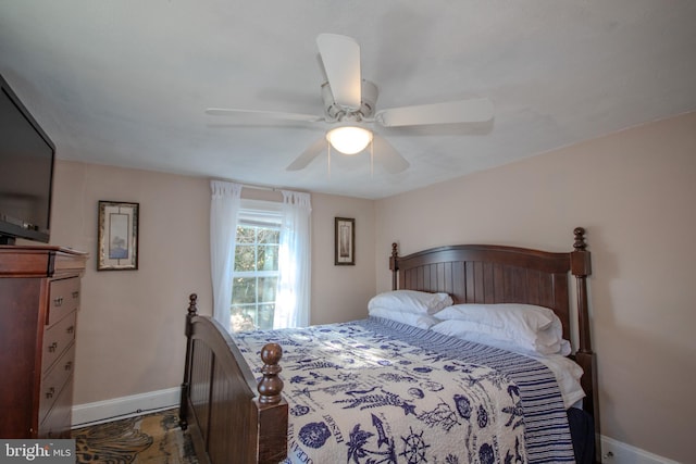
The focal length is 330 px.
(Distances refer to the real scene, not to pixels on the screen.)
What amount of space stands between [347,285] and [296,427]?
302 cm

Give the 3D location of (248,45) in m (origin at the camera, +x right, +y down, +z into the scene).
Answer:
(-0.40, -0.76, 1.33)

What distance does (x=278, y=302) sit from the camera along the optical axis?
3.75 m

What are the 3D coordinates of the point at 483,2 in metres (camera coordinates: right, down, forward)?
(0.46, -0.78, 1.11)

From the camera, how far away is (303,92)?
170 cm

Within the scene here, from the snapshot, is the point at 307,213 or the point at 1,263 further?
the point at 307,213

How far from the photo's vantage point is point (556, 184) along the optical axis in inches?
101

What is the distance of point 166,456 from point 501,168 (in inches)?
137

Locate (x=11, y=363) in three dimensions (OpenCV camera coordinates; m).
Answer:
(-1.20, 0.47, 1.17)

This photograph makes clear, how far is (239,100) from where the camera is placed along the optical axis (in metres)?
1.78

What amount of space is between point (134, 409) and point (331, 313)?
7.08 ft

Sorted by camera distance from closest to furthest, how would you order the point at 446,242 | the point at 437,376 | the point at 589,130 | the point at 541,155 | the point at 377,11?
the point at 377,11, the point at 437,376, the point at 589,130, the point at 541,155, the point at 446,242

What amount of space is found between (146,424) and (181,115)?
2554 millimetres

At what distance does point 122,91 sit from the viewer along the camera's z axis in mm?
1692

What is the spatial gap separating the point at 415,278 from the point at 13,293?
10.7 ft

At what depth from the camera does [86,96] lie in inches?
68.7

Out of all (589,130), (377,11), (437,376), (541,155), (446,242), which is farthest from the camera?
(446,242)

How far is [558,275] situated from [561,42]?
173 cm

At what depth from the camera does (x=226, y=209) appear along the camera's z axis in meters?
3.45

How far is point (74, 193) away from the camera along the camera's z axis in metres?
2.86

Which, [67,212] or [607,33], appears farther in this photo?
[67,212]

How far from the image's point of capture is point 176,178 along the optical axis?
3291 millimetres
